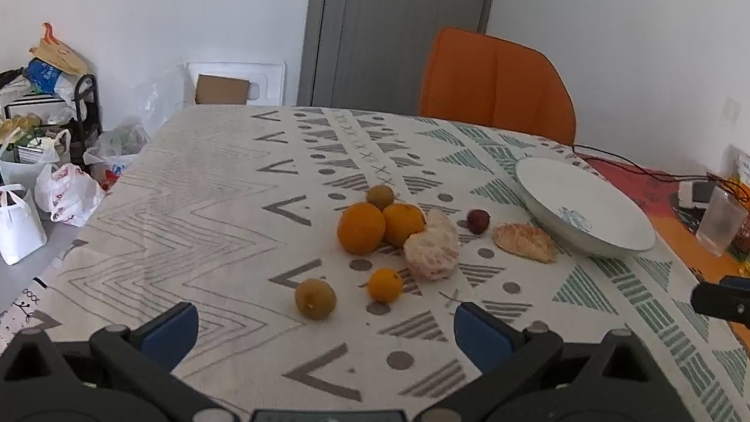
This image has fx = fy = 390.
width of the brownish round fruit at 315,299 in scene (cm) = 2.8
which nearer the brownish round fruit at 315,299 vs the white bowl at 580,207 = brownish round fruit
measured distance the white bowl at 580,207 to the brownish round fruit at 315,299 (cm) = 39.7
